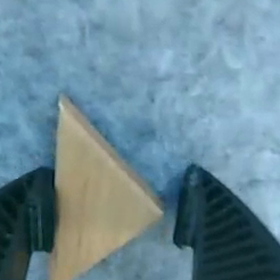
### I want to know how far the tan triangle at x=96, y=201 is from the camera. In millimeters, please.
111 mm

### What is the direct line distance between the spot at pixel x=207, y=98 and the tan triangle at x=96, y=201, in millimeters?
33 mm

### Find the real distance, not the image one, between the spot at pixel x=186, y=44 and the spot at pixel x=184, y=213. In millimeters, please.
35 mm

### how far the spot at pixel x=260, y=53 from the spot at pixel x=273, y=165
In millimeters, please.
29 mm

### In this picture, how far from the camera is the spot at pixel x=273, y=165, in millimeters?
123 mm

